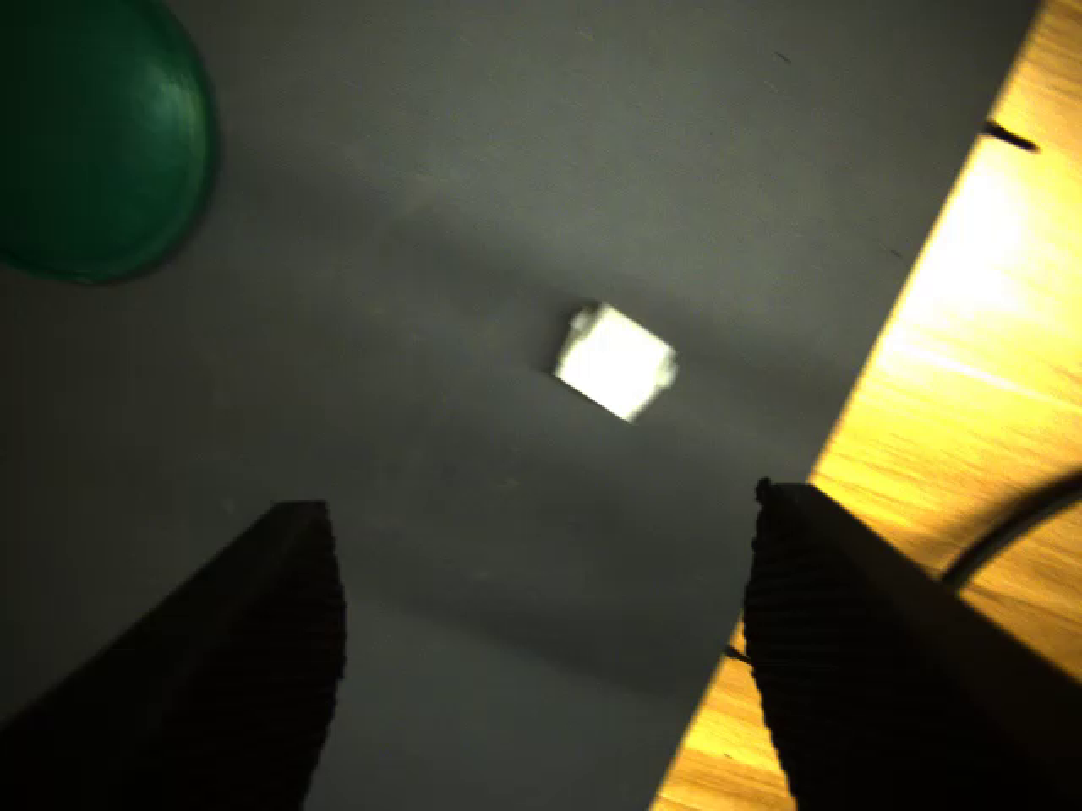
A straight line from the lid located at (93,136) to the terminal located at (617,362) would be 0.137 metres long.
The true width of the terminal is 0.028 metres.
